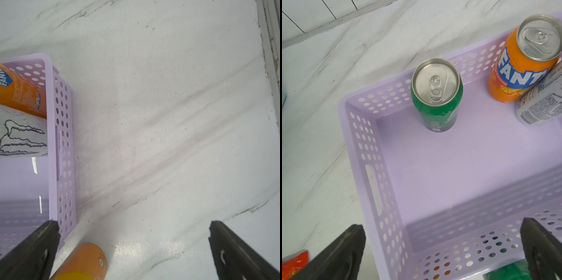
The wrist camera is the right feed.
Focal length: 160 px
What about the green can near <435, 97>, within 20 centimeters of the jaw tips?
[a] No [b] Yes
b

